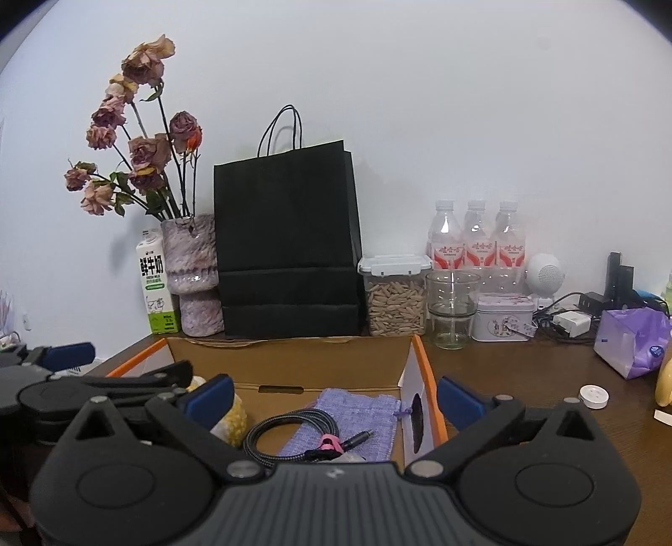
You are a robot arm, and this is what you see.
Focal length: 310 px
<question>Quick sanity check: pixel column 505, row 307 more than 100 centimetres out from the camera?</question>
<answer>No</answer>
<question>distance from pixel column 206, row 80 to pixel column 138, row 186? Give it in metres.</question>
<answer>0.339 metres or so.</answer>
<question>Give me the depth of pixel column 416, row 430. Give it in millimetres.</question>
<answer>Roughly 235 millimetres.</answer>
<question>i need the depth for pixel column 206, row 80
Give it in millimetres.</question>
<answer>I'd estimate 550 millimetres.</answer>
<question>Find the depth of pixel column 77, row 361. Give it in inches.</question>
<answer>The camera is 7.4 inches from pixel column 77, row 361.</answer>
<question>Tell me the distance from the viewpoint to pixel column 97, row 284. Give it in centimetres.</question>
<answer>Somewhere near 77.6 centimetres.</answer>
